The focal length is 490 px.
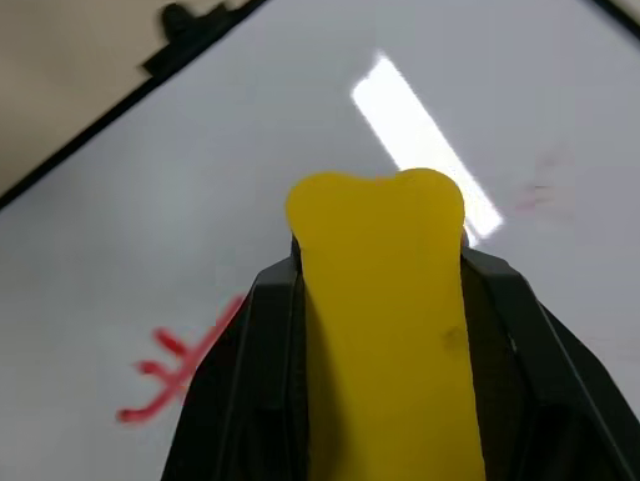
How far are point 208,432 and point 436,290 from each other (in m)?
0.046

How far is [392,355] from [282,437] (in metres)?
0.028

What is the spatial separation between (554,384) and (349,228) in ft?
0.149

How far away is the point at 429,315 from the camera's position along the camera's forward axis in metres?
0.087

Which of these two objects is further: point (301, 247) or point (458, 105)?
point (458, 105)

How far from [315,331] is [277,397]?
2.6cm

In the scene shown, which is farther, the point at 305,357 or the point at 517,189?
the point at 517,189

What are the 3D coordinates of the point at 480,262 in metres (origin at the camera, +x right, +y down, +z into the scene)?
(0.029, 0.004, 0.087)

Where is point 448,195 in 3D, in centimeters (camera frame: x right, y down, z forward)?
(2.5, -0.9, 9.5)

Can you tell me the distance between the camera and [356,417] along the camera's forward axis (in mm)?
83

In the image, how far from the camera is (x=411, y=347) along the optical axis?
3.35 inches

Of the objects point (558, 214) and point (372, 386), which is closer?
point (372, 386)

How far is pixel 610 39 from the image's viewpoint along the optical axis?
0.122 m

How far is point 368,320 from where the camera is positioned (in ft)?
0.286

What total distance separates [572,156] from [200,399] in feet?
0.348

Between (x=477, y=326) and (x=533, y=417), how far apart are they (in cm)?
2.1

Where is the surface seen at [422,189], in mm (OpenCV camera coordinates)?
(20, -10, 96)

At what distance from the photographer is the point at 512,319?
7.0 centimetres

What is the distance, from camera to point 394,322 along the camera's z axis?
0.284ft

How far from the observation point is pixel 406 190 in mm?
96

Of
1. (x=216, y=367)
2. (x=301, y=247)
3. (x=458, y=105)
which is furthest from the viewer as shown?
(x=458, y=105)

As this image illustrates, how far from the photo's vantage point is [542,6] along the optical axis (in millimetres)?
128

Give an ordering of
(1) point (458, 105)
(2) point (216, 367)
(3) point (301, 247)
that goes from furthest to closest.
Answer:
(1) point (458, 105) > (3) point (301, 247) > (2) point (216, 367)
